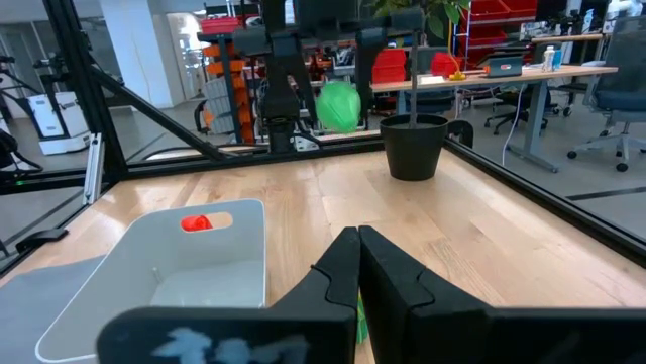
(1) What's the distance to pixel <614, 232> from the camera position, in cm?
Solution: 36.5 cm
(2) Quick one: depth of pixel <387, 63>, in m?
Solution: 2.394 m
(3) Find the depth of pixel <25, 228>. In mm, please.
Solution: 2352 mm
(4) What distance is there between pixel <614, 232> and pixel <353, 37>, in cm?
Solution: 36.0 cm
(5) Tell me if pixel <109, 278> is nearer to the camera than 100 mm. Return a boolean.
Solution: false
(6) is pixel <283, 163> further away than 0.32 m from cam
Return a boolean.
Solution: true
